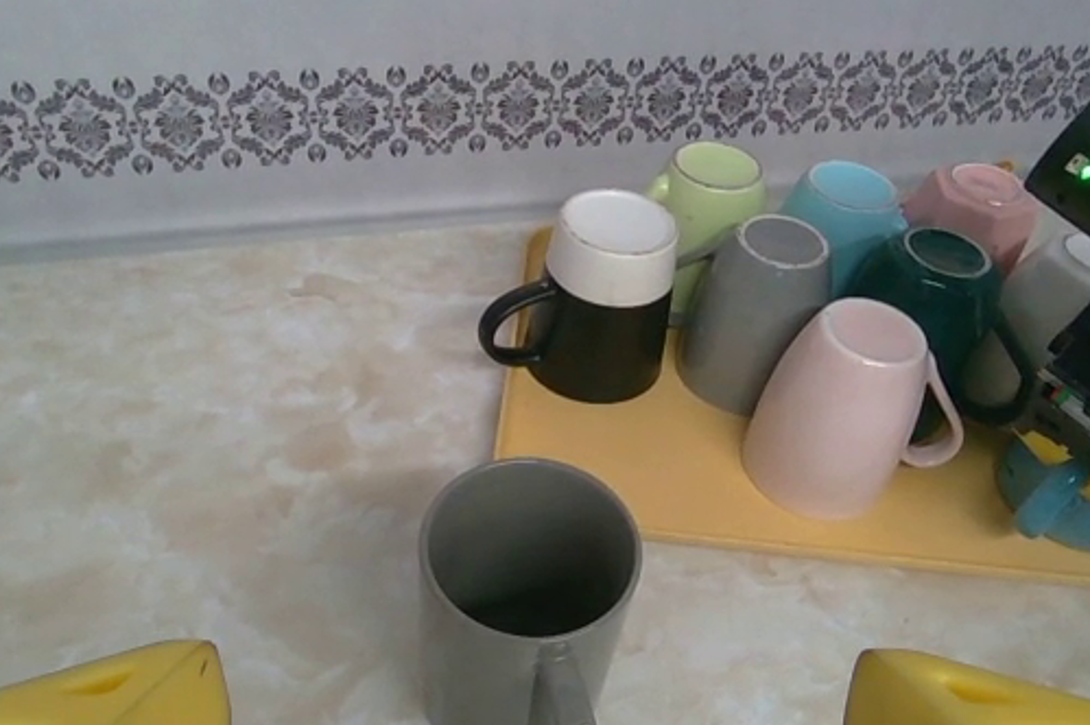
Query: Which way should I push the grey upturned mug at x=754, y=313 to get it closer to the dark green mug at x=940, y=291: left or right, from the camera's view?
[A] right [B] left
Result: A
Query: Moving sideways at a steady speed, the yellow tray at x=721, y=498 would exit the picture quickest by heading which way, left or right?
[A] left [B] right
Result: B
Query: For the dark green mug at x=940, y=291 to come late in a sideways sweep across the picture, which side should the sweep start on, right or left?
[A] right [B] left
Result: B
